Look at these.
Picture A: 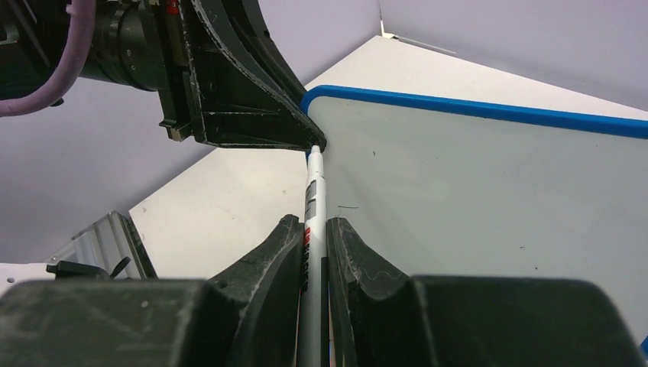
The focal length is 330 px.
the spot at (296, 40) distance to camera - 72 cm
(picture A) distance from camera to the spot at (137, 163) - 64 cm
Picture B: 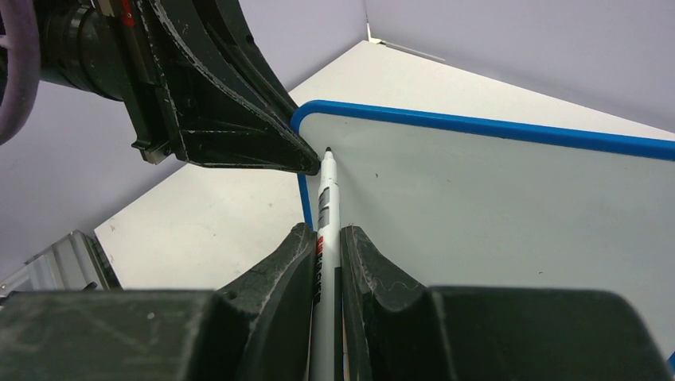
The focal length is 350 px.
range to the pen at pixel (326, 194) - 16 cm
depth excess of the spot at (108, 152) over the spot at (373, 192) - 39 cm
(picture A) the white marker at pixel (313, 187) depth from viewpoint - 16 cm
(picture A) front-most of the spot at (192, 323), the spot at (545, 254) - the spot at (192, 323)
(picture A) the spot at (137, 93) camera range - 58 cm
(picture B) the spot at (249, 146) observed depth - 20 cm
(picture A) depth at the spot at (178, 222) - 59 cm
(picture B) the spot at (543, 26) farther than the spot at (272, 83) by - 34 cm
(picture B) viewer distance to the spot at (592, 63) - 53 cm
